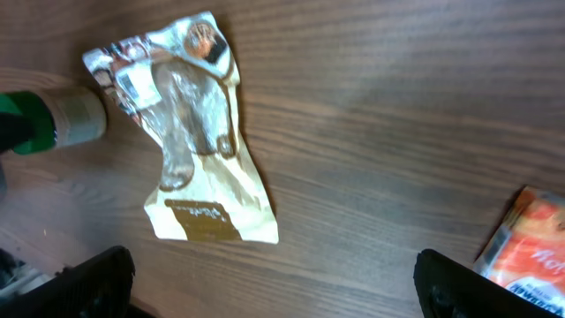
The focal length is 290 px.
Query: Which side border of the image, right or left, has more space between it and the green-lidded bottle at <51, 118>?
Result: right
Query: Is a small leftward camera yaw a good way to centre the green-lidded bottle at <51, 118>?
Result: yes
